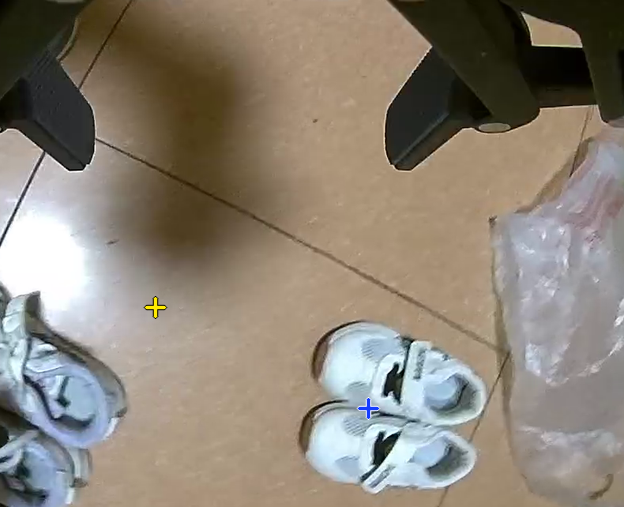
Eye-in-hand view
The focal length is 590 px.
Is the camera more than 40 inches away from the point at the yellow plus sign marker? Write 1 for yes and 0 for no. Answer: 0
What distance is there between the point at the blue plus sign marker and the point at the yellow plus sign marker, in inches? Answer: 7.9 inches.
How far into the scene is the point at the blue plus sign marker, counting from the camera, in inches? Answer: 19.7 inches.
